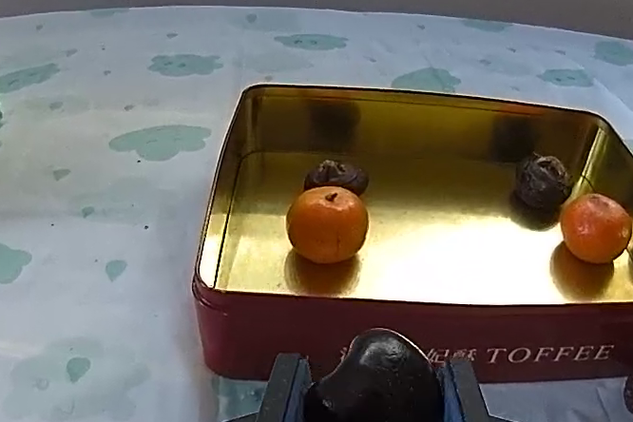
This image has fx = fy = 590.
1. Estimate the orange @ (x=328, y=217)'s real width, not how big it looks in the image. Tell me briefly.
Around 4.1 cm across.
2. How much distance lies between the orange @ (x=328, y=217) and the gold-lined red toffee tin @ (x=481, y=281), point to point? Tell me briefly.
Best guess: 8.7 cm.
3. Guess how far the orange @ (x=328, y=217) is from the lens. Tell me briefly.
The camera is 28.4 cm from the orange @ (x=328, y=217).
